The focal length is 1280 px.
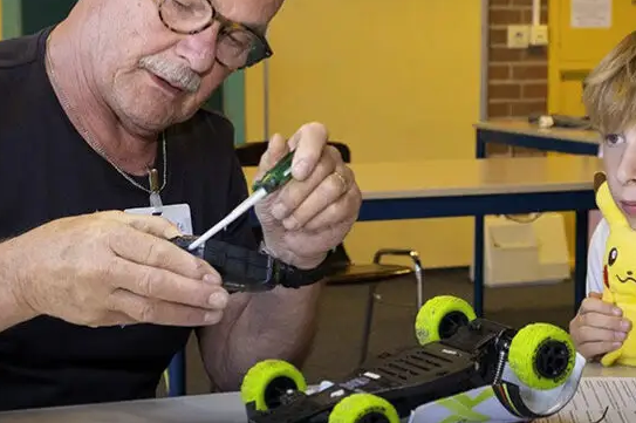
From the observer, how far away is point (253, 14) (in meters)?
1.65

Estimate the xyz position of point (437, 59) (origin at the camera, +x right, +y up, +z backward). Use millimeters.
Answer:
(615, 783, -6601)

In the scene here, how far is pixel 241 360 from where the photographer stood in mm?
1763

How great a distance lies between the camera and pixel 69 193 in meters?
1.70

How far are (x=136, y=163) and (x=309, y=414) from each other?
69 cm

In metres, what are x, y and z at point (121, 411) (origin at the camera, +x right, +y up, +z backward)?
(-0.23, -0.23, -1.48)

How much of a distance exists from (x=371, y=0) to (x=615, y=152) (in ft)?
15.7

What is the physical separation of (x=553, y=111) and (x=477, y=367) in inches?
224

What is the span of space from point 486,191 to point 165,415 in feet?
7.53

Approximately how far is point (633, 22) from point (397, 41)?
1.29 metres

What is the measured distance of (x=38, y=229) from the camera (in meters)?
1.26

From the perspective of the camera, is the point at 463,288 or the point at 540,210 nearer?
the point at 540,210

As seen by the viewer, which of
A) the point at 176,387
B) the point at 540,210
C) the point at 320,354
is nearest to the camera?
the point at 176,387

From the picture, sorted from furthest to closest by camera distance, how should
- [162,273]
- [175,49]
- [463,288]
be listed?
[463,288], [175,49], [162,273]

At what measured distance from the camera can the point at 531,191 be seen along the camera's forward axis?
3.69 m

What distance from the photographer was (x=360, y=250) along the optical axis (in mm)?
6442

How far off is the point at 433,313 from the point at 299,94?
16.6ft

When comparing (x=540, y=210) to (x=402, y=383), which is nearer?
(x=402, y=383)

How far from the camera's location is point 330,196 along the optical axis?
1.47 meters

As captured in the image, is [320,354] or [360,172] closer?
[360,172]

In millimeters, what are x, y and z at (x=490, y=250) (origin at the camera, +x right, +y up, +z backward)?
(848, -191, -6295)

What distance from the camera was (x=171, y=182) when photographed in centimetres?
182

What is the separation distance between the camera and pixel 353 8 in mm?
6440
